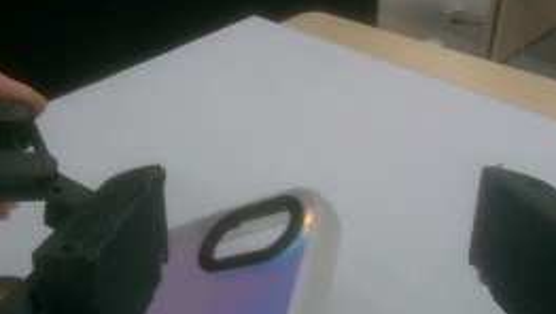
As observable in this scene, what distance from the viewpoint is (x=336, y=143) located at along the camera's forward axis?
0.358 metres

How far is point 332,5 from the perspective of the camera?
156.3 centimetres

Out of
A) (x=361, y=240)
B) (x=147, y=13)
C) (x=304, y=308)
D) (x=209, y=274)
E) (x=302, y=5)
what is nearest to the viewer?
(x=304, y=308)

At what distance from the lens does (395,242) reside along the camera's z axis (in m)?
0.274

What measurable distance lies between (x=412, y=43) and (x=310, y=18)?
0.500 feet

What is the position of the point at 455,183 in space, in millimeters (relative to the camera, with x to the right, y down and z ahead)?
(119, 18, 308)

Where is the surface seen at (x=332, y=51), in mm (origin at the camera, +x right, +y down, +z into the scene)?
(57, -110, 484)

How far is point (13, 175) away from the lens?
15.2 centimetres

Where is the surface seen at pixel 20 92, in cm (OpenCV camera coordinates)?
(-9.5, -2.4, 16.9)

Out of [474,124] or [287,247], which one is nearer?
[287,247]

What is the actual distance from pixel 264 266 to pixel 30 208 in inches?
11.57

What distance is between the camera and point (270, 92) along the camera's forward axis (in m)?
0.431

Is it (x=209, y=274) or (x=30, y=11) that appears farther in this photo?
(x=30, y=11)

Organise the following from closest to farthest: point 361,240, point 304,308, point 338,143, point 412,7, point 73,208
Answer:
1. point 304,308
2. point 73,208
3. point 361,240
4. point 338,143
5. point 412,7

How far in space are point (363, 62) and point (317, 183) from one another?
0.603 ft

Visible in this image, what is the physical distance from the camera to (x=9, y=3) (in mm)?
838

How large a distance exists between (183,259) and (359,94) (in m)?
0.317

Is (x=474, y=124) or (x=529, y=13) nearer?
(x=474, y=124)

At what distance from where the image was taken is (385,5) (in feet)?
7.705

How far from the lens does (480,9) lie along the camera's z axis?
2.172m

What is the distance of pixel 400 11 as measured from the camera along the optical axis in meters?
2.262

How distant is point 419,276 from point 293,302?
0.185 meters

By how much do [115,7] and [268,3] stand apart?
0.595 m
